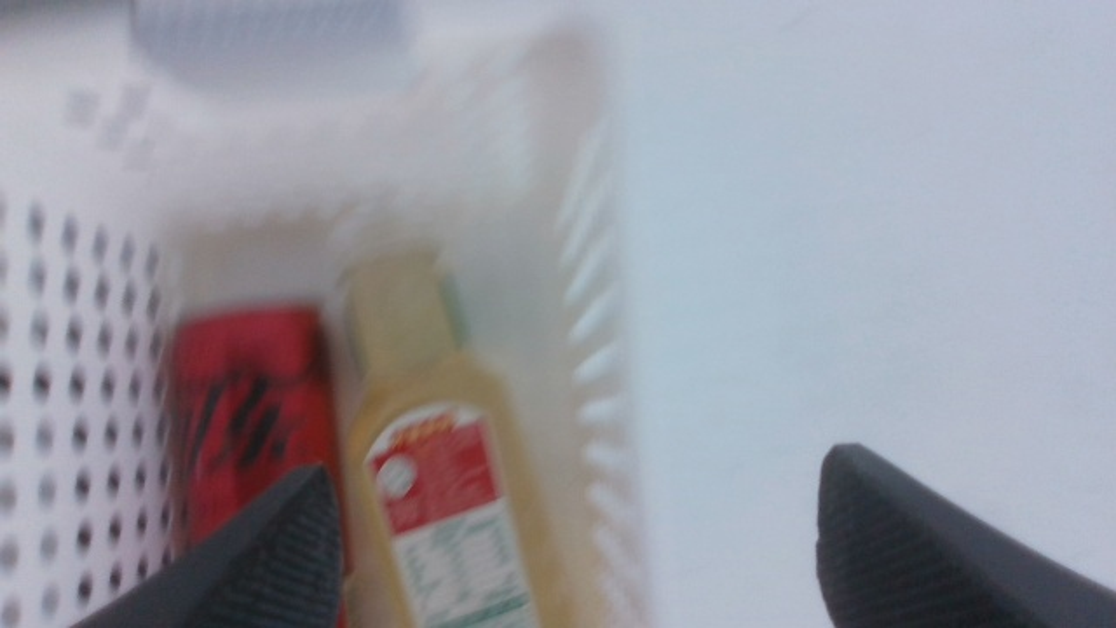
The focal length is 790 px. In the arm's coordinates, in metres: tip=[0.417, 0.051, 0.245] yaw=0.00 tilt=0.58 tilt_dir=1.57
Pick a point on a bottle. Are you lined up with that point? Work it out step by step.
Bottle: pixel (436, 456)
Going straight down, the gripper lands at: (578, 485)
Offset right in the image ≈ -0.047 m
Offset up in the image ≈ 0.013 m
Image right, in the arm's axes = (cos(yaw), sin(yaw)) = (cos(0.00), sin(0.00)) = (1.000, 0.000)
Image up, in the arm's axes = (-sin(yaw), cos(yaw)) = (0.000, 1.000)
Move = offset right × image right + offset up × image up = -0.047 × (1.000, 0.000) + 0.013 × (0.000, 1.000) = (-0.047, 0.013) m
Goal = tip + move = (0.417, 0.051) + (-0.047, 0.013) = (0.370, 0.064) m
Length of the move = √((-0.047)² + 0.013²) = 0.049 m
Lined up (within 0.02 m)? 0.049 ≥ 0.02, so no
